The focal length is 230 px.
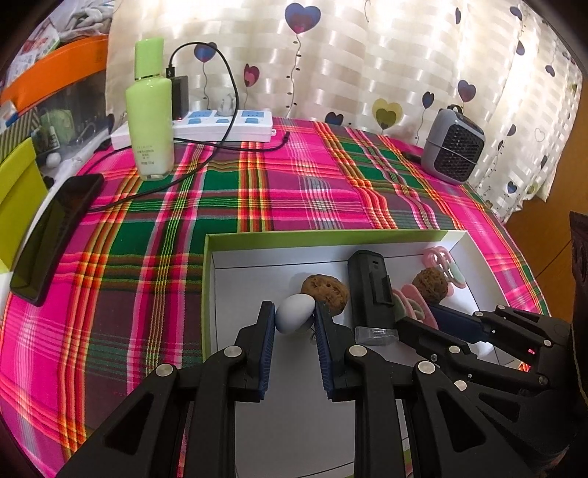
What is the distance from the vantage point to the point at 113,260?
139 mm

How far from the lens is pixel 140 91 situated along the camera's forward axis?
129 millimetres

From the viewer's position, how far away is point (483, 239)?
0.254m

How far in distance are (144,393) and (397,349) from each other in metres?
0.150

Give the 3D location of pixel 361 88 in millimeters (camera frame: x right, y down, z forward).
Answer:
(143, -340, 371)

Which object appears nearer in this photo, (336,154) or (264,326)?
(264,326)

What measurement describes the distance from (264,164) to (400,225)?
0.169 metres

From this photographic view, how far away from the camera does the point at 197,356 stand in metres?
0.114

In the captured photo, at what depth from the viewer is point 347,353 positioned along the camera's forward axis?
0.251 feet

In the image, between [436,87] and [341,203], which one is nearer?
[341,203]

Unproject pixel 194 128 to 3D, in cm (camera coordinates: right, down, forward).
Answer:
(-13.5, -16.5, 25.4)

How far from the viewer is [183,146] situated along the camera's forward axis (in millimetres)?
257

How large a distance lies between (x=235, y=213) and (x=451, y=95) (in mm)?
623

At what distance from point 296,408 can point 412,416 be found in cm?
7.1

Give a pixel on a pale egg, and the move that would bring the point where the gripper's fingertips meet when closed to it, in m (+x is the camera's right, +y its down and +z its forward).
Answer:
[294, 313], offset (0.001, -0.002, -0.017)

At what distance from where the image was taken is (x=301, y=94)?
366mm

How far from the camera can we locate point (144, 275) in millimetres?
138

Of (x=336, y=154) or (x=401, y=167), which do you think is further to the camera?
(x=401, y=167)
